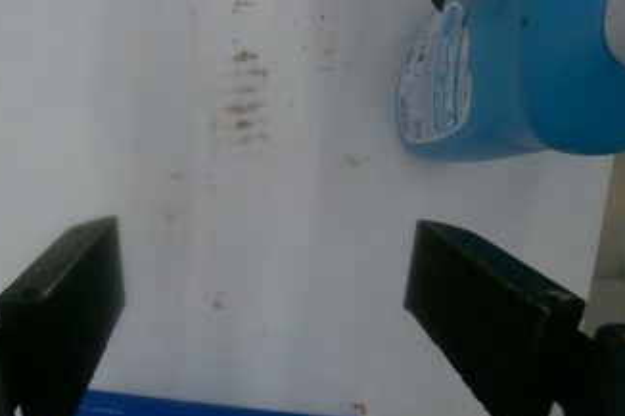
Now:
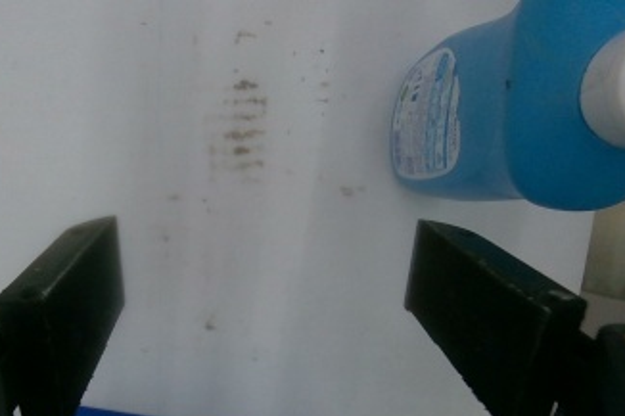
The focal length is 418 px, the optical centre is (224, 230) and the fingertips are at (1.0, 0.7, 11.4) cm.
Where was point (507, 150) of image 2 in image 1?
[524, 94]
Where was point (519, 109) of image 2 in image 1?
[537, 47]
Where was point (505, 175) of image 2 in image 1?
[522, 124]
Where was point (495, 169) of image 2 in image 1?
[511, 119]
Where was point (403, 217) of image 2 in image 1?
[411, 186]
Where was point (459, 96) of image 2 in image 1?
[469, 47]
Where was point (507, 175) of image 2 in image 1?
[525, 123]
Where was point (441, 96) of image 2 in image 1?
[450, 51]
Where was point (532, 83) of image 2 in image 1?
[550, 16]
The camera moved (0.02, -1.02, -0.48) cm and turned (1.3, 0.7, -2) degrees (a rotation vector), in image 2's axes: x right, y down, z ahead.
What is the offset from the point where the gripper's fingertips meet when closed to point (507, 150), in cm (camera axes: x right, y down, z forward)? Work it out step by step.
Same point in image 1: (524, 94)
Lens distortion: small
Corrected for the turn = (524, 94) rotated by (-1.3, -0.7, 2) degrees = (519, 116)
Disparity in y = 116 - 150 = -34 px
Pixels from centre = 116 - 230 = -114 px
Depth = (focal length * move down - pixels from centre * move ahead) / disparity = (418 * (-1.02) - (-114) * (-0.48)) / (-34) = (-426.36 - 54.72) / (-34) = -481.08 / (-34) = 14.1 cm
Right of the camera = (x - centre x) * depth / focal length = (507 - 224) * 14.1 / 418 = 9.5 cm
Down from the camera = (y - centre y) * depth / focal length = (150 - 230) * 14.1 / 418 = -2.7 cm
From the fingertips = (right, down, depth) - fingertips = (9.5, -2.7, 14.1) - (1.0, 0.7, 11.4) = (8.5, -3.4, 2.7) cm
Between the fingers? no
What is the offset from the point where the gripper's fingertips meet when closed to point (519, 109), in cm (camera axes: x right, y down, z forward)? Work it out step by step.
Same point in image 1: (537, 47)
Lens distortion: small
Corrected for the turn = (537, 47) rotated by (-1.3, -0.7, 2) degrees = (532, 70)
Disparity in y = 70 - 109 = -39 px
Pixels from centre = 70 - 230 = -160 px
Depth = (focal length * move down - pixels from centre * move ahead) / disparity = (418 * (-1.02) - (-160) * (-0.48)) / (-39) = (-426.36 - 76.8) / (-39) = -503.16 / (-39) = 12.9 cm
Right of the camera = (x - centre x) * depth / focal length = (519 - 224) * 12.9 / 418 = 9.1 cm
Down from the camera = (y - centre y) * depth / focal length = (109 - 230) * 12.9 / 418 = -3.7 cm
From the fingertips = (right, down, depth) - fingertips = (9.1, -3.7, 12.9) - (1.0, 0.7, 11.4) = (8.1, -4.4, 1.5) cm
Between the fingers? no
